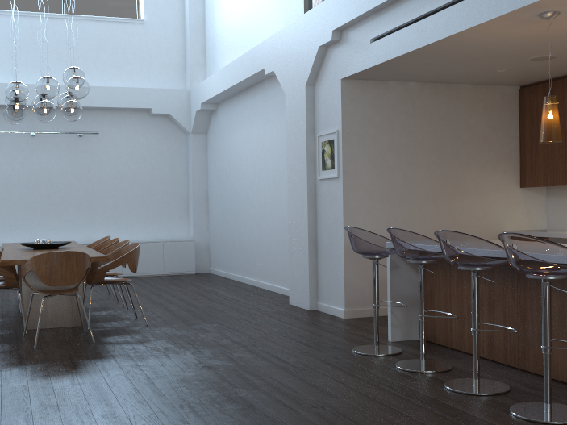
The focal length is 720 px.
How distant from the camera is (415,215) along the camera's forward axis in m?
7.85

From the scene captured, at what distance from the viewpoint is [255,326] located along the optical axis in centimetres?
710

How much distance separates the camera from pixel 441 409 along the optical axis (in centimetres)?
416

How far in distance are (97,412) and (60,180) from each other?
8918 millimetres

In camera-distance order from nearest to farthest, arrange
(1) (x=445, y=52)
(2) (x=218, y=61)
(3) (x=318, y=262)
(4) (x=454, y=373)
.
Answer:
(4) (x=454, y=373) < (1) (x=445, y=52) < (3) (x=318, y=262) < (2) (x=218, y=61)

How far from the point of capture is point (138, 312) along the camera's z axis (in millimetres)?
8126

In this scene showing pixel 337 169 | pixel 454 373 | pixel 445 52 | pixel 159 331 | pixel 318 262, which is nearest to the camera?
pixel 454 373

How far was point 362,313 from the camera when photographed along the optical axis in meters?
7.60

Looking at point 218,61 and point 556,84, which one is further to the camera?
point 218,61

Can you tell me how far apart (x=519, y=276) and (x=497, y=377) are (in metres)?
0.72

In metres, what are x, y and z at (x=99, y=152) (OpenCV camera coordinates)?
(-3.29, -1.07, 12.64)

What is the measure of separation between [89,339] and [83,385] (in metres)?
1.74

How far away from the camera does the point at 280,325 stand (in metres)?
7.13

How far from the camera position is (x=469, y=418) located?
3.97 m

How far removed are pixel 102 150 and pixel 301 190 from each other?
5628 mm

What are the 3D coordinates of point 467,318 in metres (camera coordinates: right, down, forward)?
(1.43, 0.83, 5.69)

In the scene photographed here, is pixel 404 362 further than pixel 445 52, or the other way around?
pixel 445 52

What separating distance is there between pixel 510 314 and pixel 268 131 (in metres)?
5.52

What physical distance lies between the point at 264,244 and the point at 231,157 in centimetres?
206

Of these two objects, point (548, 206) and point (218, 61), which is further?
point (218, 61)

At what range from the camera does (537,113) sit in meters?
8.07

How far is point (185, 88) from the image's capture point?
13.2 metres

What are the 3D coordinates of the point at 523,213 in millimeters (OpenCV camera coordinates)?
(2732, 11, 8370)
